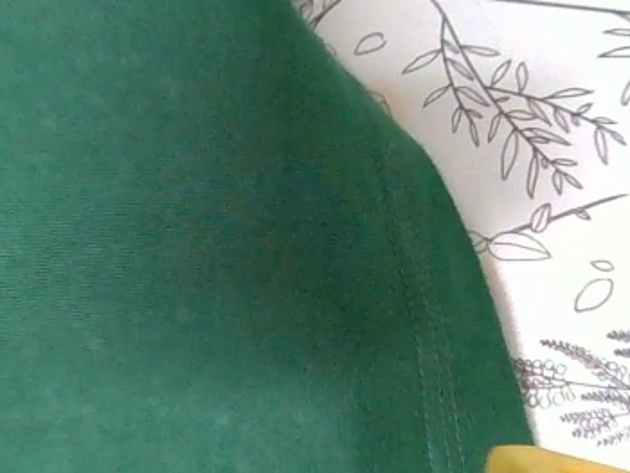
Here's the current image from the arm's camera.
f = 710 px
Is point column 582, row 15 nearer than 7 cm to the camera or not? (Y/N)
N.
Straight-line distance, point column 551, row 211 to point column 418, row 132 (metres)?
~0.032 m.
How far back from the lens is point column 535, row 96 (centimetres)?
~15.1 cm.
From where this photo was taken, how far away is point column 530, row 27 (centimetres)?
~15.2 cm.
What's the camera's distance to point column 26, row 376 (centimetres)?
~15.8 cm.
